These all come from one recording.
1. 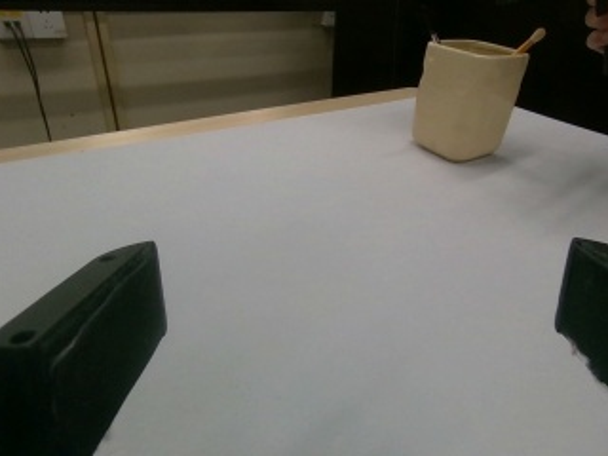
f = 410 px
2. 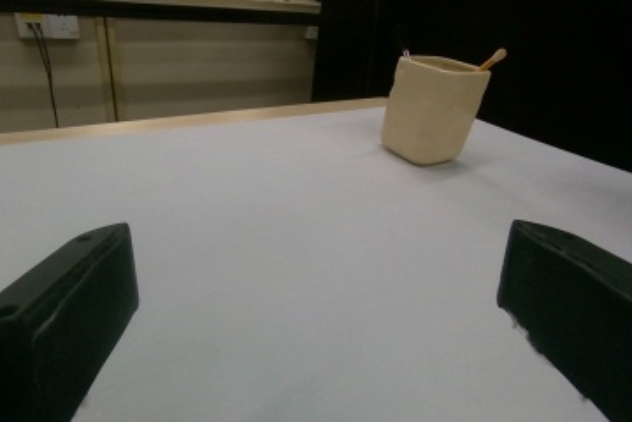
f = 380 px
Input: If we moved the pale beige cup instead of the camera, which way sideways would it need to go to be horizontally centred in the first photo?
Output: left
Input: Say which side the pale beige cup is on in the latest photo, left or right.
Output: right
